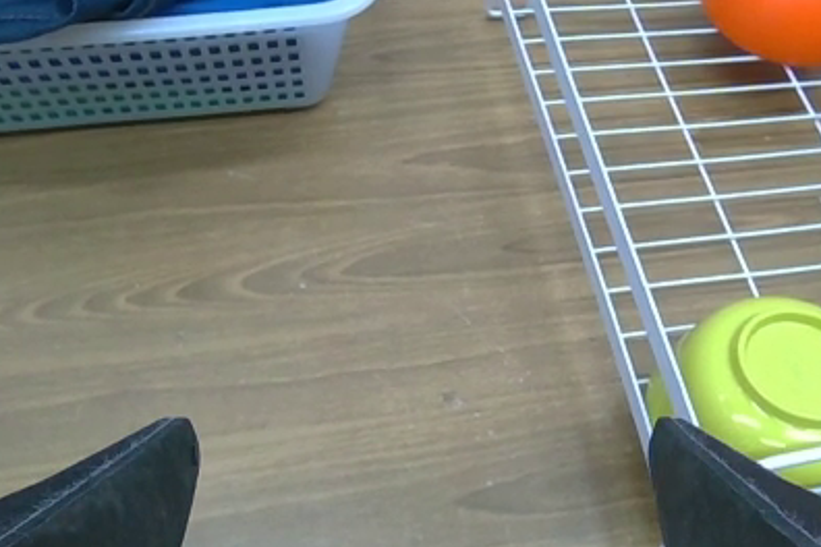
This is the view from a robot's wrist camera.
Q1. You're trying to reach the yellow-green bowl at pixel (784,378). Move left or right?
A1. right

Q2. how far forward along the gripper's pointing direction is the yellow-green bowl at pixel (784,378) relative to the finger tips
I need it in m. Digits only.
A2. 0.123

